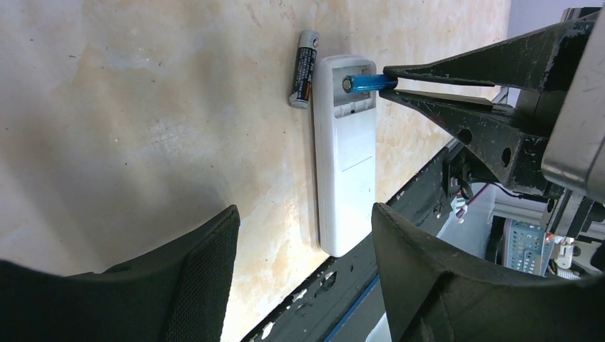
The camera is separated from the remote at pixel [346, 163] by 19.8cm.
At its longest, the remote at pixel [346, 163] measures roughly 13.3cm.
